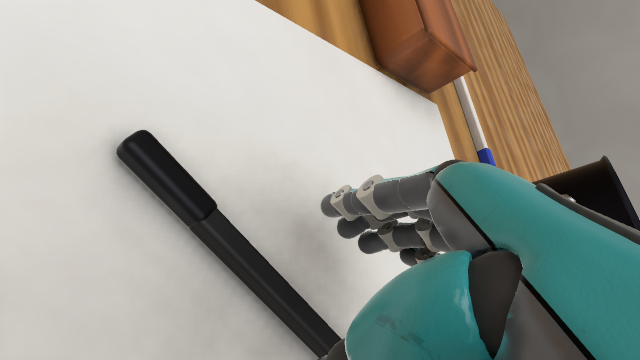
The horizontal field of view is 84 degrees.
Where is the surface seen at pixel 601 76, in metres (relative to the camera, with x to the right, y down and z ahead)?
(1.149, -0.422, 1.463)

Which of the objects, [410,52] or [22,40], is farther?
[410,52]

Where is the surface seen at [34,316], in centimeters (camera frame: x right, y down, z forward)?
(-6.7, 3.2, 8.4)

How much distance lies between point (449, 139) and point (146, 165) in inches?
11.65

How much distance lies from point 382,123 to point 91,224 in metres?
0.189

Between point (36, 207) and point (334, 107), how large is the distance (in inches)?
5.99

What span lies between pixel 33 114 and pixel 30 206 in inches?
1.04

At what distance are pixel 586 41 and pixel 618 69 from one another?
17.8 centimetres

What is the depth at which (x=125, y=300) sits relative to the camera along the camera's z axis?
0.099 m

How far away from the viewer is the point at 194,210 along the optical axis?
0.112 metres

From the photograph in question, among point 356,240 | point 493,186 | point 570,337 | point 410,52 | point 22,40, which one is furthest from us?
point 410,52

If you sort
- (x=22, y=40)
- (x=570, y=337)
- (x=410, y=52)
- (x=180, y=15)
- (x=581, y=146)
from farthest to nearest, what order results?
(x=581, y=146) > (x=410, y=52) > (x=180, y=15) > (x=22, y=40) > (x=570, y=337)

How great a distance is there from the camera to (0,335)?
7.9 centimetres

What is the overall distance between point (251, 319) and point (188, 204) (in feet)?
0.150

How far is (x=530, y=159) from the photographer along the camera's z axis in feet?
1.933

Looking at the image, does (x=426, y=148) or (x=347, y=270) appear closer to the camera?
(x=347, y=270)

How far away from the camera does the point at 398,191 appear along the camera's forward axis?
0.100m

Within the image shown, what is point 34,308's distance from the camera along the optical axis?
0.277 ft

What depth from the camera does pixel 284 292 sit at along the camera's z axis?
0.413ft

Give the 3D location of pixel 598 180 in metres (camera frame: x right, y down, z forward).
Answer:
(0.211, 0.000, 0.272)

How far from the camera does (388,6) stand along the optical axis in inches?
10.84

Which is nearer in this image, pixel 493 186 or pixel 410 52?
pixel 493 186

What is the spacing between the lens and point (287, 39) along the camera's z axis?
0.201m
